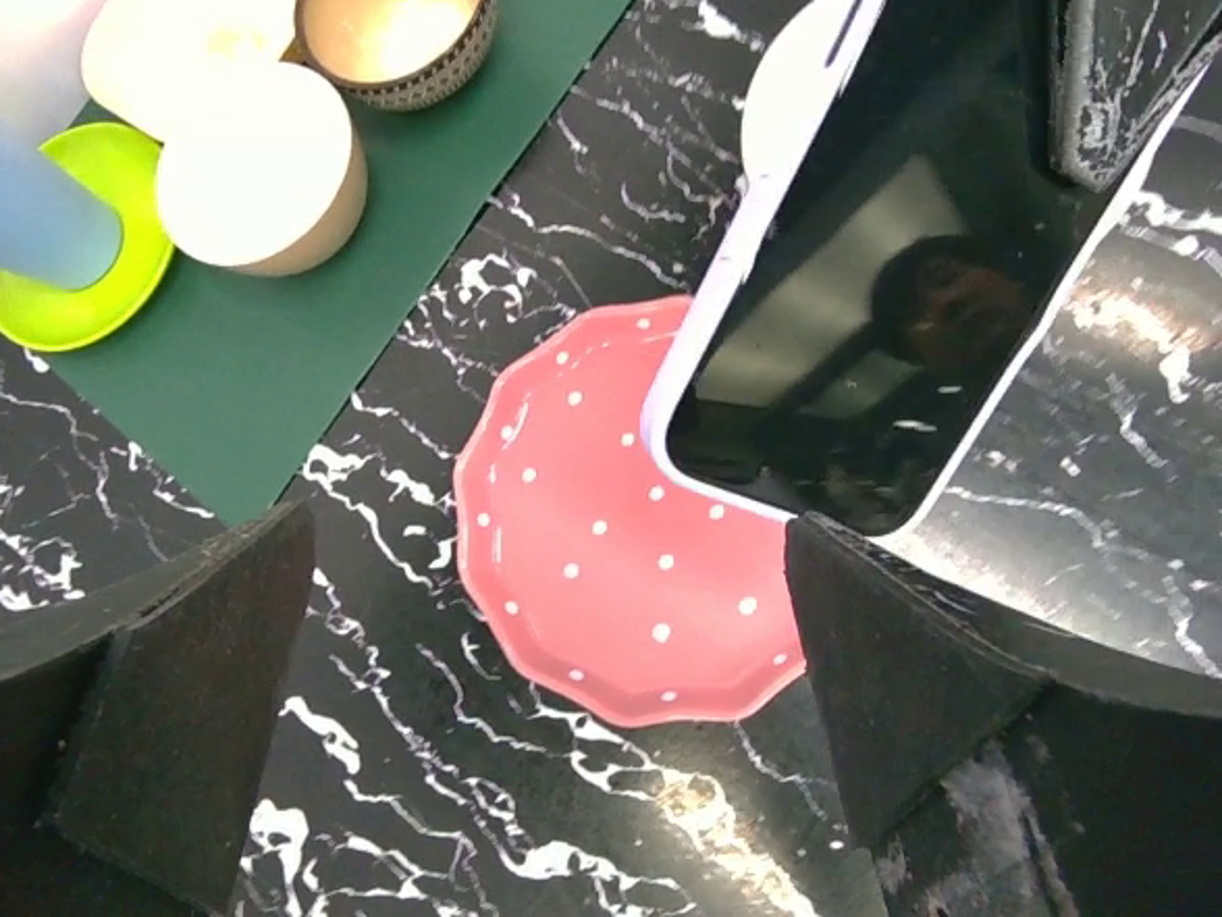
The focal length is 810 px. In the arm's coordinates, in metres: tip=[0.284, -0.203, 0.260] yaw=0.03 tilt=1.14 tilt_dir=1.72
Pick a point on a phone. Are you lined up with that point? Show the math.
Phone: pixel (886, 277)
Where the gripper would land if lowered vertically: (681, 596)
Gap right in the image ≈ 0.066 m
Gap up in the image ≈ 0.053 m
Image right, in the arm's axes = (cos(yaw), sin(yaw)) = (cos(0.03), sin(0.03)) = (1.000, 0.030)
Image up, in the arm's axes = (-sin(yaw), cos(yaw)) = (-0.030, 1.000)
Move = gap right · image right + gap up · image up = 0.066 · (1.000, 0.030) + 0.053 · (-0.030, 1.000) = (0.064, 0.055) m
Goal = tip + move = (0.284, -0.203) + (0.064, 0.055) = (0.348, -0.148) m
Length of the move = √(0.064² + 0.055²) = 0.084 m
Lined up (within 0.02 m)? 0.084 ≥ 0.02, so no
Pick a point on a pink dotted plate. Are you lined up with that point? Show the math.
Pink dotted plate: pixel (632, 593)
Where the gripper would land if lowered vertically: (681, 596)
Gap right in the image ≈ -0.023 m
Gap up in the image ≈ 0.001 m
Image right, in the arm's axes = (cos(yaw), sin(yaw)) = (cos(0.03), sin(0.03)) = (1.000, 0.030)
Image up, in the arm's axes = (-sin(yaw), cos(yaw)) = (-0.030, 1.000)
Move = gap right · image right + gap up · image up = -0.023 · (1.000, 0.030) + 0.001 · (-0.030, 1.000) = (-0.023, 0.000) m
Goal = tip + move = (0.284, -0.203) + (-0.023, 0.000) = (0.261, -0.203) m
Length of the move = √((-0.023)² + 0.000²) = 0.023 m
Lined up (within 0.02 m)? 0.023 ≥ 0.02, so no
